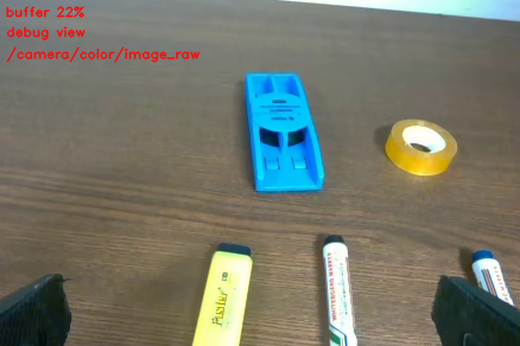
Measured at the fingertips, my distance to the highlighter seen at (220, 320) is fourteen centimetres.
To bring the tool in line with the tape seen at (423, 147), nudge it right.
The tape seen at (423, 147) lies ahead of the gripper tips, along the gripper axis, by twenty-four centimetres.
